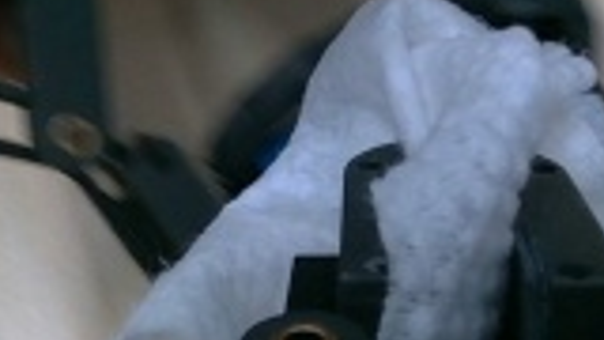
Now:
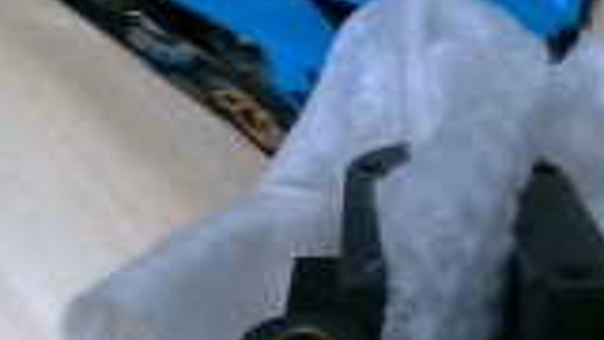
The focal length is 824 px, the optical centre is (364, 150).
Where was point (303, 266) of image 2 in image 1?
on the gripper
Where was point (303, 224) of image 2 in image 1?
moved
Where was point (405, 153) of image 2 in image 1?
moved
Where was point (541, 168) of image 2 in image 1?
on the gripper
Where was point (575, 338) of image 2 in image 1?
on the gripper
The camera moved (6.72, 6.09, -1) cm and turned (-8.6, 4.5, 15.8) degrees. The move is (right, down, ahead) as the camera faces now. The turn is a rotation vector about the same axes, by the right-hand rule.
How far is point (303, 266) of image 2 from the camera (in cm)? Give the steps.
In image 1: it moves with the camera, so can't triangulate
Estimated depth ≈ 8.3 cm
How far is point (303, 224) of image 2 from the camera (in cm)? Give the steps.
In image 1: it moved, so can't triangulate
Estimated depth ≈ 8.9 cm
